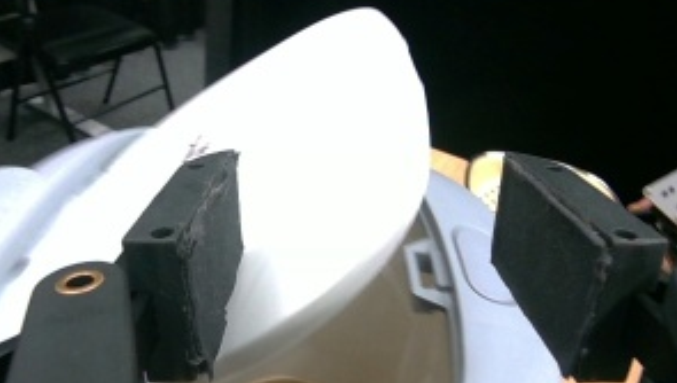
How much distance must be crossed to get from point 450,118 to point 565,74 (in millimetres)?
287

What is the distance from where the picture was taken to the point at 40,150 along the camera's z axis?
1.832 m

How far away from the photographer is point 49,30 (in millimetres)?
1568

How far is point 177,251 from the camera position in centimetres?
7.5

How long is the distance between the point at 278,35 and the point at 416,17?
1.902ft

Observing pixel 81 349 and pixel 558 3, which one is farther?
pixel 558 3

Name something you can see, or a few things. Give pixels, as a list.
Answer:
- lid (308,180)

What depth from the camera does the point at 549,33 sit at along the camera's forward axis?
3.274 feet

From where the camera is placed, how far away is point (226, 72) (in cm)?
171.5

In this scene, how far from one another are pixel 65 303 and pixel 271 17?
1658 millimetres

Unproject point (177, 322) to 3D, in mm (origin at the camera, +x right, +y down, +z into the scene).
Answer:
(-26, 21, 79)

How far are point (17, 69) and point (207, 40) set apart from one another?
0.654 metres

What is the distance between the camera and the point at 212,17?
163.3cm

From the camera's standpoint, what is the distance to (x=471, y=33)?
1.109m

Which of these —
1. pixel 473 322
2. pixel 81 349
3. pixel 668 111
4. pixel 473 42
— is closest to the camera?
pixel 81 349

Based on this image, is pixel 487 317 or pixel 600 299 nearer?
pixel 600 299

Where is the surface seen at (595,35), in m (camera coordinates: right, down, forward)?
(0.483, -0.294, 0.943)

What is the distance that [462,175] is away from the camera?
28.29 inches
